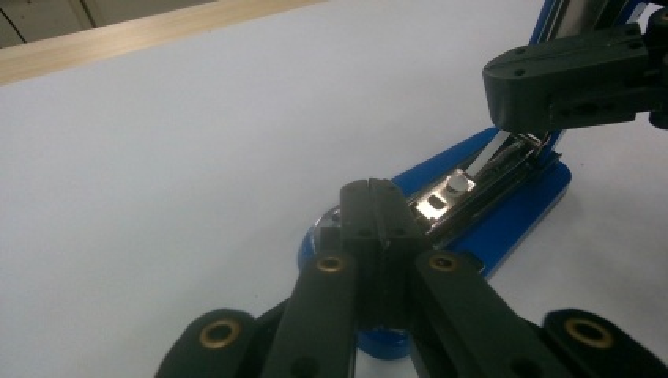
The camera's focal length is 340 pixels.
Q1. What's the camera's distance to the metal staple channel seen at (479, 178)?
A1. 5.0 inches

Q2. Depth to the point at (252, 169), please.
A2. 6.6 inches

Q3. Please report the distance between the lens and the point at (224, 44).
A3. 9.7 inches

